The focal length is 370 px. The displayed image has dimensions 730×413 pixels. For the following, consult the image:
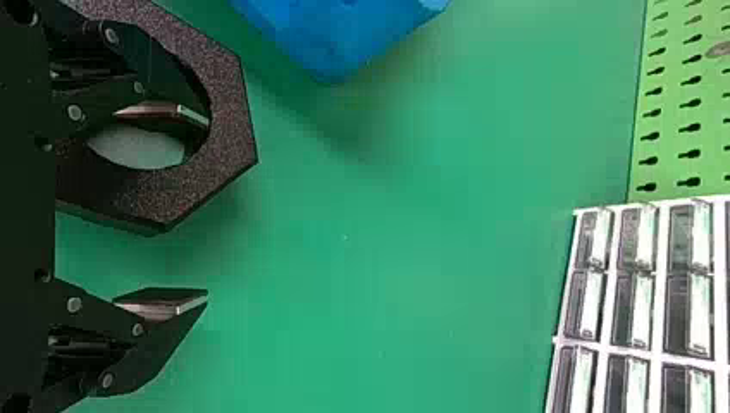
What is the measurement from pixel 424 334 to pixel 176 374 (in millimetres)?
175

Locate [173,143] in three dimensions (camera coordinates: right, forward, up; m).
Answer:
(-0.094, 0.179, 0.032)

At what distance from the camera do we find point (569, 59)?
493 mm

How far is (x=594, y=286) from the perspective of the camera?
38.7 centimetres

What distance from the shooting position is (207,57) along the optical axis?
166 mm

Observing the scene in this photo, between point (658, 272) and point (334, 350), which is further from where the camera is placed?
point (658, 272)

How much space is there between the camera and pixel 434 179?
1.013 ft

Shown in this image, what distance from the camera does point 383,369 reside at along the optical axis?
25.9 centimetres

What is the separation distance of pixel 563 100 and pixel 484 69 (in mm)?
172

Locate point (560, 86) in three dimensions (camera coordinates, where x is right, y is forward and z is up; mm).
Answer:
(246, 469, 157)

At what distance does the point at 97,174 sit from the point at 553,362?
42.6 cm

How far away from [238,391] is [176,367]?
3.6 cm

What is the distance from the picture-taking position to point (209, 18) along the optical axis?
20.4 cm

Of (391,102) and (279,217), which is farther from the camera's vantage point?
(391,102)

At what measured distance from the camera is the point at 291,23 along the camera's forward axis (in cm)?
19.5

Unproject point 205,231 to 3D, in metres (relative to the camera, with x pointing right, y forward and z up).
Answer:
(-0.084, 0.193, -0.011)

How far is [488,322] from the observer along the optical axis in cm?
33.7

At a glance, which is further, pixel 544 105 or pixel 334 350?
pixel 544 105

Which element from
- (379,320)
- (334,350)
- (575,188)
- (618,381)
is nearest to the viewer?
(334,350)

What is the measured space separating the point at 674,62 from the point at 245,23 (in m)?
0.75

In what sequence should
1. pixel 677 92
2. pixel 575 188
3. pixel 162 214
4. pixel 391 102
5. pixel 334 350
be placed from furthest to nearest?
pixel 677 92, pixel 575 188, pixel 391 102, pixel 334 350, pixel 162 214

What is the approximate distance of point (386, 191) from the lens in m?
0.27

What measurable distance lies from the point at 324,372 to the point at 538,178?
0.32m
